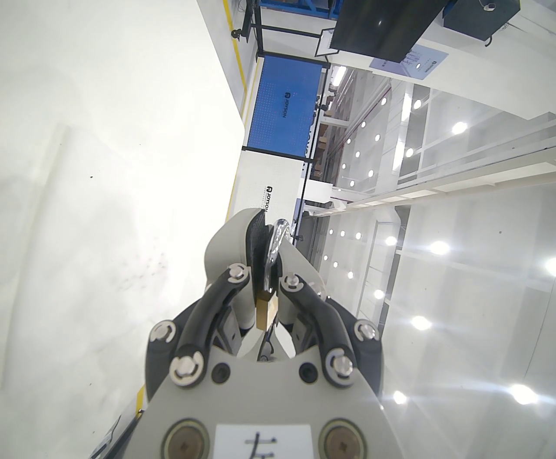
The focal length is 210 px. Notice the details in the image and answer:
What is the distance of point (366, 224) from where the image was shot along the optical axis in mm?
5611

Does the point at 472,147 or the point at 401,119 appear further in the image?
the point at 401,119

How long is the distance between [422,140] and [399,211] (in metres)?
1.614

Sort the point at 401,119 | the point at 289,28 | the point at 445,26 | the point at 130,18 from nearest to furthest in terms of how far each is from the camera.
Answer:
the point at 130,18
the point at 445,26
the point at 289,28
the point at 401,119

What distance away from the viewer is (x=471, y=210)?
3.498 meters

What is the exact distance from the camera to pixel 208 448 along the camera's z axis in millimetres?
46

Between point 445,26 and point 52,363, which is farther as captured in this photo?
point 445,26

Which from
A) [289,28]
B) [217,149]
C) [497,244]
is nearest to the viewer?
[217,149]

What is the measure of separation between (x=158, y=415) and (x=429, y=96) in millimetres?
5901

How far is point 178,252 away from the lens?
0.370 m

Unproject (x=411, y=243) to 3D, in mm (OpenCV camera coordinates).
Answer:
(3094, 301, 4470)

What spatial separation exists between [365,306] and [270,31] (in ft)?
19.184

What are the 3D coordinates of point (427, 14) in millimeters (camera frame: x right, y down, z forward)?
(1262, -1725, 1453)

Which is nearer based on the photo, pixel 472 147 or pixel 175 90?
pixel 175 90

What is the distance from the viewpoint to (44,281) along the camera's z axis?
0.143m

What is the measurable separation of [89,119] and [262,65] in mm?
3605

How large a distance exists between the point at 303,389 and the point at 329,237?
7.271 metres

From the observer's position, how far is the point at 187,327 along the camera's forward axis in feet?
0.235

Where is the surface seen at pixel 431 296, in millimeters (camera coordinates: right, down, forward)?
(3104, 1295, 3867)

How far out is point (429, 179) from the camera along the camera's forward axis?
401.7 cm

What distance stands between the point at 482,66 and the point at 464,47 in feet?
1.132

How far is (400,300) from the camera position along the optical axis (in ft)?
14.556

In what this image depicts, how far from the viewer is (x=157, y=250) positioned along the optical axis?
29.8 cm
